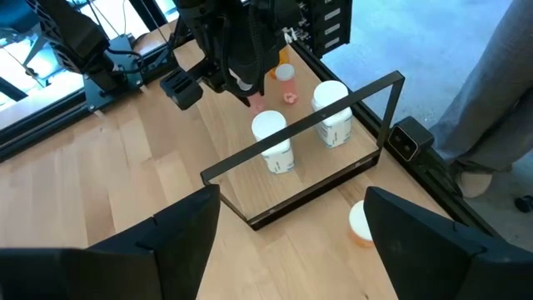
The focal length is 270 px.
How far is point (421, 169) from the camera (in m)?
0.367
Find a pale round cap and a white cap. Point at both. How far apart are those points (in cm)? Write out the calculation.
Pale round cap: at (360, 227), depth ≈ 29.3 cm
White cap: at (331, 90), depth ≈ 31.1 cm
Offset in the image plane ≈ 15.6 cm
Depth offset = 31.1 - 29.3 = 1.8 cm
Total distance = sqrt(offset in the image plane^2 + depth offset^2) = sqrt(15.6^2 + 1.8^2) = 15.7 cm
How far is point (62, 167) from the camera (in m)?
0.520
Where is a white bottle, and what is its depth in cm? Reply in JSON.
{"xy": [334, 128], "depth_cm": 32.9}
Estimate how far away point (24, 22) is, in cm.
195.8
